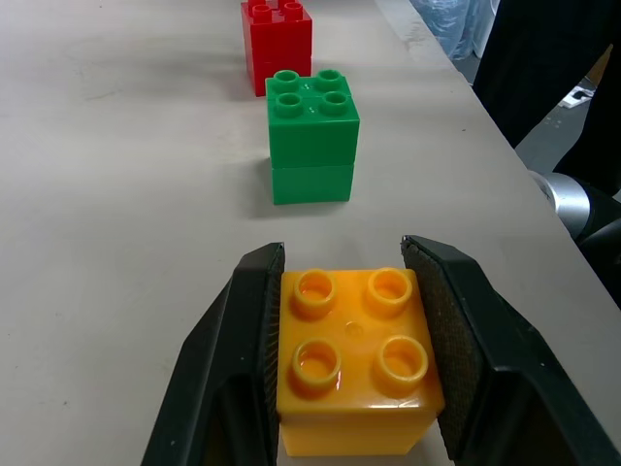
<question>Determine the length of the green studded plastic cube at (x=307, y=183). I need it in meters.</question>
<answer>~0.030m</answer>
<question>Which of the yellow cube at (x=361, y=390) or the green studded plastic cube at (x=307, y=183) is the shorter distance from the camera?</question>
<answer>The yellow cube</answer>
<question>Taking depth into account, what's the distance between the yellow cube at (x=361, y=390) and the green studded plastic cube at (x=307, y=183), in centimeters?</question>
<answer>~8.6cm</answer>
